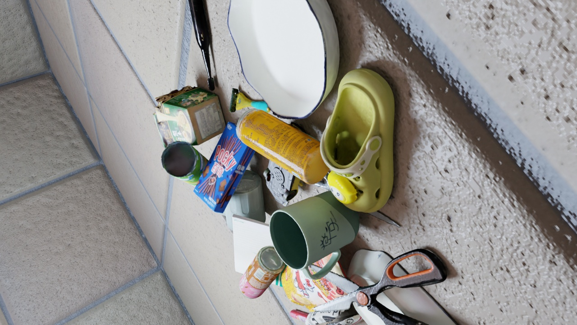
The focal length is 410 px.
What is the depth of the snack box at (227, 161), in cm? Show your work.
Edge pixels: (235, 124), (199, 197)
Real size ~ 15.4 cm
Size in the image = sqrt((235 - 199)**2 + (197 - 124)**2) = 81 px
Depth = focal length * real size / size in the image = 410 * 15.4 / 81 = 78.0 cm
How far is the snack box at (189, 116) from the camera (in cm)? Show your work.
Edge pixels: (154, 116), (223, 116)
Real size ~ 14.3 cm
Size in the image = 223 - 154 = 69 px
Depth = focal length * real size / size in the image = 410 * 14.3 / 69 = 85.0 cm
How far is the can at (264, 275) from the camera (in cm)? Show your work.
Edge pixels: (277, 252), (242, 293)
Real size ~ 10.8 cm
Size in the image = sqrt((277 - 242)**2 + (293 - 252)**2) = 54 px
Depth = focal length * real size / size in the image = 410 * 10.8 / 54 = 82.0 cm
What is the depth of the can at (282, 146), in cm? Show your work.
Edge pixels: (240, 116), (328, 172)
Real size ~ 14.6 cm
Size in the image = sqrt((328 - 240)**2 + (172 - 116)**2) = 104 px
Depth = focal length * real size / size in the image = 410 * 14.6 / 104 = 57.6 cm
